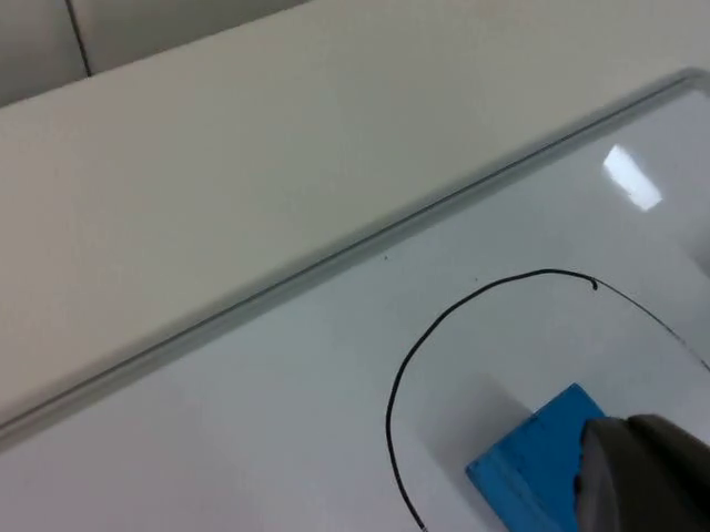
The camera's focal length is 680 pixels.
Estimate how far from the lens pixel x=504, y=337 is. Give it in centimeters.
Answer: ~35.4cm.
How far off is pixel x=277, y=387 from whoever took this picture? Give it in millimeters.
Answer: ~326mm.
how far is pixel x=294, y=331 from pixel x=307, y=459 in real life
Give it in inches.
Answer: ~2.5in.
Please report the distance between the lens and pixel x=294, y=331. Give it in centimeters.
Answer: ~34.0cm.
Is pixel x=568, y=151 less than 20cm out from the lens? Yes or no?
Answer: No.
